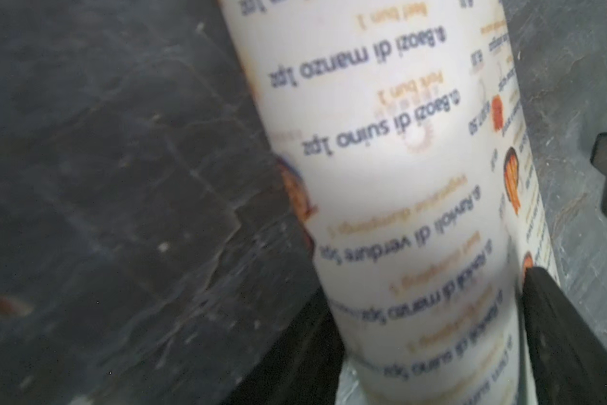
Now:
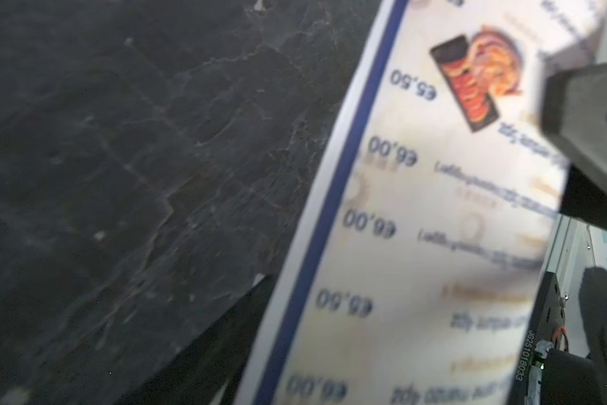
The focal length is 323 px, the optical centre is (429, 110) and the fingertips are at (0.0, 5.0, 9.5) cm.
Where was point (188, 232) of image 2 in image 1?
[256, 251]
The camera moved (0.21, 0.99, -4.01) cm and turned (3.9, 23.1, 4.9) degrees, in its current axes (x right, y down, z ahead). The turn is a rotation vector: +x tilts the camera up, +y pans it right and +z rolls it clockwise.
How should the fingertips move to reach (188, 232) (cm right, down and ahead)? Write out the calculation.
In image 1: (256, 251)
Lens distortion: small
With the camera's turn undone = (256, 251) rotated by (-3.9, -23.1, -4.9) degrees = (34, 371)
Disparity in x = 34 - 188 = -154 px
Pixels from centre = 34 - 429 = -395 px
Depth = (focal length * move right - pixels from centre * move ahead) / disparity = (323 * 0.21 - (-395) * (-4.01)) / (-154) = (67.83 - 1583.95) / (-154) = -1516.12 / (-154) = 9.8 cm
Right of the camera ~ -7.4 cm
Down from the camera ~ 3.5 cm
From the fingertips = (right, down, depth) - fingertips = (-7.4, 3.5, 9.8) - (0.0, 5.0, 9.5) = (-7.4, -1.5, 0.3) cm
Between the fingers? no
